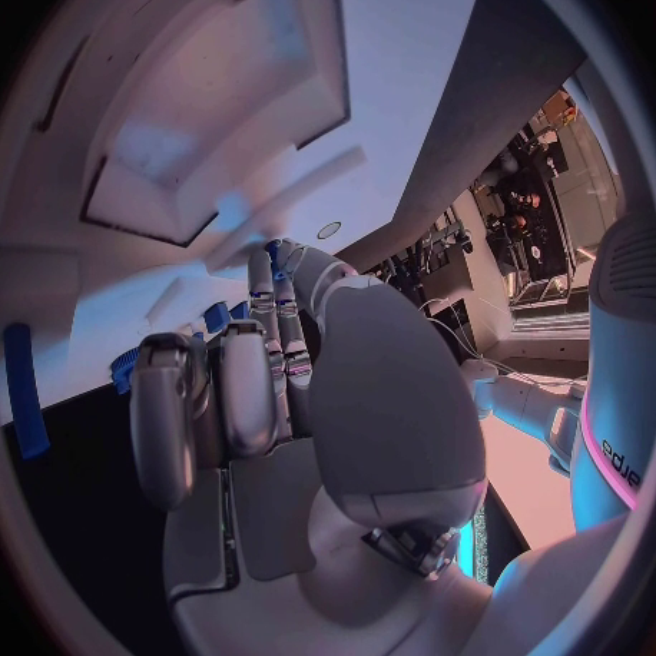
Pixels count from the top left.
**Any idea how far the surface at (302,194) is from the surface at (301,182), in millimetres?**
6 mm

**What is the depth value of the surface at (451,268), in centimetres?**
135.0 cm

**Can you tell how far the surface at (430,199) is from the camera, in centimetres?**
24.0 cm

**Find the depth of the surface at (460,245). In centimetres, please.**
128.7 cm

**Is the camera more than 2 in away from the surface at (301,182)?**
Yes

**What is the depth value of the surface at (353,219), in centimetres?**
16.7 cm

